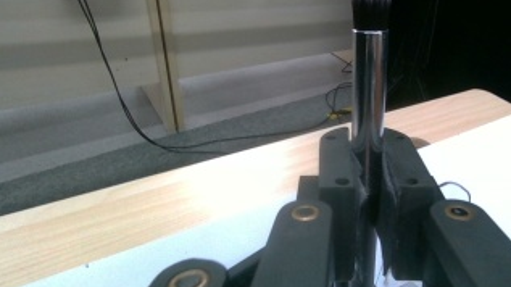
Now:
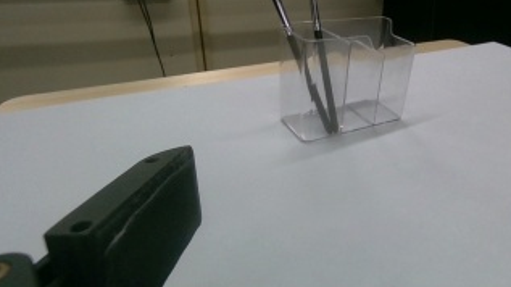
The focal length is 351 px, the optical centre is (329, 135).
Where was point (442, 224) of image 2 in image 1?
out of view
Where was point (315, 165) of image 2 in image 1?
out of view
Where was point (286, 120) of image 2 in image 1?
out of view
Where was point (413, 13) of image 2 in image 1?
[412, 20]
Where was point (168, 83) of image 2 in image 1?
[71, 216]
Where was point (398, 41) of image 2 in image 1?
hidden
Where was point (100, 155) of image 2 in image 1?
out of view
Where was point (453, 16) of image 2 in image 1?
[458, 27]
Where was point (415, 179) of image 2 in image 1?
out of view
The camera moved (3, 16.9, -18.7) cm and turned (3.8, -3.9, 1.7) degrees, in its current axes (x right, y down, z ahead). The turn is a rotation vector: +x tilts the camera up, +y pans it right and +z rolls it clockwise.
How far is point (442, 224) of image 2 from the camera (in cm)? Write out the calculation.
Match in image 1: out of view, so can't triangulate
Depth by eye ≈ 25.6 cm
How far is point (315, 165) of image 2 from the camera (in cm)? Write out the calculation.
Match in image 1: out of view, so can't triangulate
Depth by eye ≈ 30.9 cm
